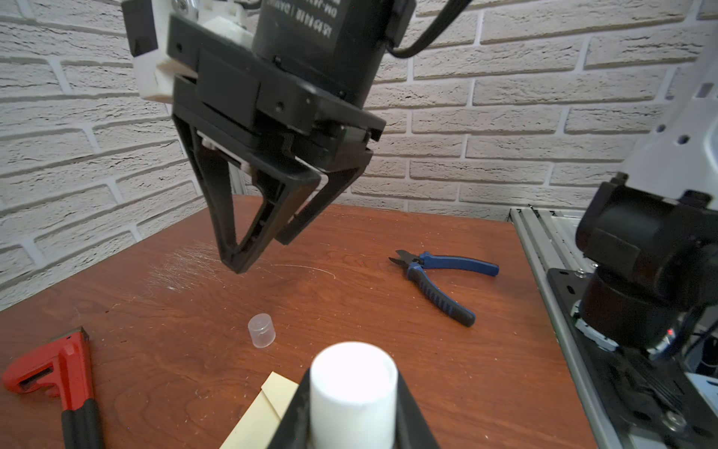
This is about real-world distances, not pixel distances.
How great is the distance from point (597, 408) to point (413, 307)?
0.586 feet

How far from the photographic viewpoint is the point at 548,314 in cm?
30.8

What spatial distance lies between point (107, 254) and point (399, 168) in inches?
24.72

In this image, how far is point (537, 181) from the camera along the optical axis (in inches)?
20.01

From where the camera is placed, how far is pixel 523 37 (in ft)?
1.369

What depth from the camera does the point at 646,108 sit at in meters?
0.410

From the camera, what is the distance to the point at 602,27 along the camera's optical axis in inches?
15.12

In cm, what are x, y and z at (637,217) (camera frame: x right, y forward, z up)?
(22.8, 20.2, 1.3)

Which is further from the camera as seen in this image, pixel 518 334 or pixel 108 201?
pixel 108 201

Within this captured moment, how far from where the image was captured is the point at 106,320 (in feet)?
1.103

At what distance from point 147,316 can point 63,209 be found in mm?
289

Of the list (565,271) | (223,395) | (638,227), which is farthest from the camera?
(565,271)

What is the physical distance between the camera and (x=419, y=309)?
1.050 ft

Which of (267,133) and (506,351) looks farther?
(506,351)

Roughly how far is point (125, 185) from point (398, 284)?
1.896ft

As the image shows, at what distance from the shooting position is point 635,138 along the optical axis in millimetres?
431

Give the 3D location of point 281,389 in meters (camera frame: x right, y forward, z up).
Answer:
(-0.067, 0.240, -0.138)
